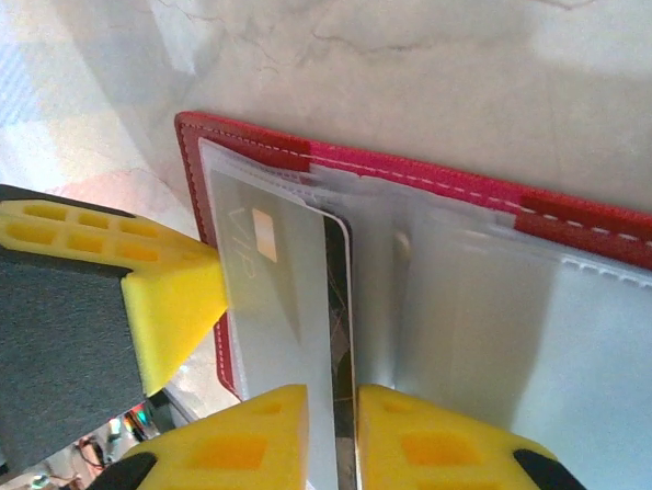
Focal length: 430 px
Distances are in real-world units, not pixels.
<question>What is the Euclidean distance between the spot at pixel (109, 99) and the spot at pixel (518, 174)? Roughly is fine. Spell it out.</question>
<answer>One hundred fifty-eight millimetres.</answer>
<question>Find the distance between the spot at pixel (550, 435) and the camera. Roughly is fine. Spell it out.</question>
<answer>Sixty-nine millimetres.</answer>
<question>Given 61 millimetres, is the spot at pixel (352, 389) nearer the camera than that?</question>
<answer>No.</answer>
